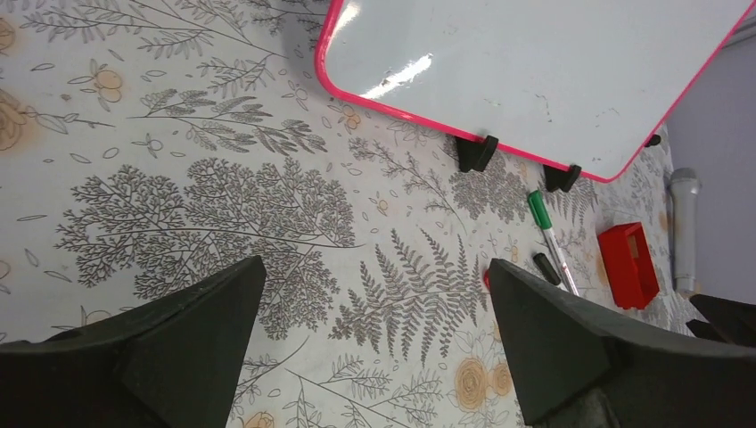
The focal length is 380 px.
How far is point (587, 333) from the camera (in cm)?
7.8
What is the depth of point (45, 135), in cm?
16.8
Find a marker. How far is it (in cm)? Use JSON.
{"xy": [534, 198], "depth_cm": 39.9}
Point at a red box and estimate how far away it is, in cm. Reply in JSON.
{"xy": [623, 244], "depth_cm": 47.1}
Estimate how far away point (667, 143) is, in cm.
77.2
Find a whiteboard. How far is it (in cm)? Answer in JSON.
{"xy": [560, 76], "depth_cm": 32.7}
